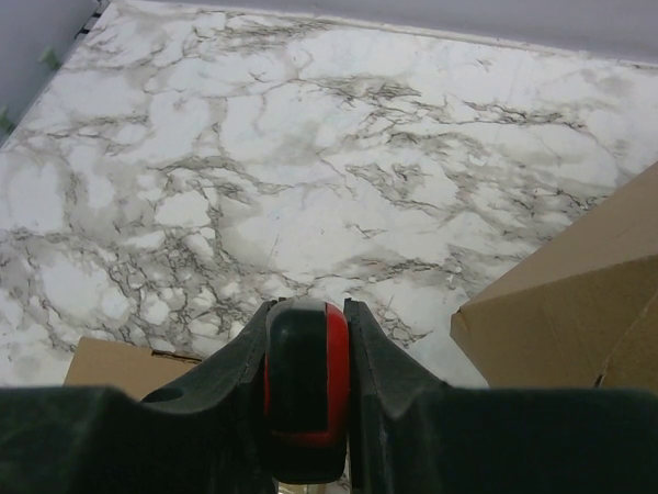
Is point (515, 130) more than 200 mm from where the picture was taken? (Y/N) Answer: Y
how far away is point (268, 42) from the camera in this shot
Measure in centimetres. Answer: 47.5 cm
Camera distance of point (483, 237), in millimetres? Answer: 335 mm
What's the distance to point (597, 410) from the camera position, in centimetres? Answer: 3.2 cm
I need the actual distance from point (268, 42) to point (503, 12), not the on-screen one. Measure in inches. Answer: 9.5 in
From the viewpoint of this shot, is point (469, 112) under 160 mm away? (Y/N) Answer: N
